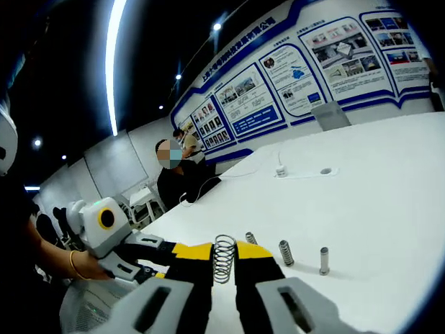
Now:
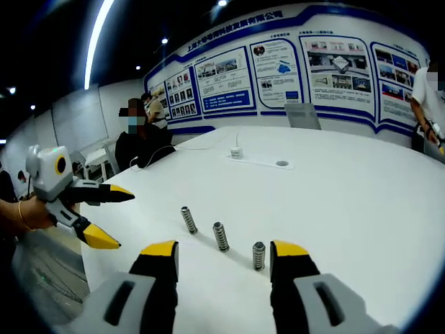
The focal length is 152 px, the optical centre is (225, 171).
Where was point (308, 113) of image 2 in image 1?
[335, 111]
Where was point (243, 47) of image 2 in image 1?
[253, 64]
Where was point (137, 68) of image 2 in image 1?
[160, 107]
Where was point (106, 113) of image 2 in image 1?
[140, 155]
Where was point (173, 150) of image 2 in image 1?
[219, 180]
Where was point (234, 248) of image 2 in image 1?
[298, 261]
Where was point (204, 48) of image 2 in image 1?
[217, 75]
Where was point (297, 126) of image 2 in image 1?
[329, 128]
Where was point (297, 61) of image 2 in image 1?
[306, 62]
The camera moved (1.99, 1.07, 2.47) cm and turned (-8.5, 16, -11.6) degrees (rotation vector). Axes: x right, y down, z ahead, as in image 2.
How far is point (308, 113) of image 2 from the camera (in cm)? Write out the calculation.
Match in image 1: (335, 111)
Lens distortion: too large to triangulate
Depth by eye ≈ 126.0 cm
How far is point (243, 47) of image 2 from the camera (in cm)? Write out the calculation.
Match in image 1: (253, 64)
Lens distortion: too large to triangulate
Depth by eye ≈ 176.0 cm
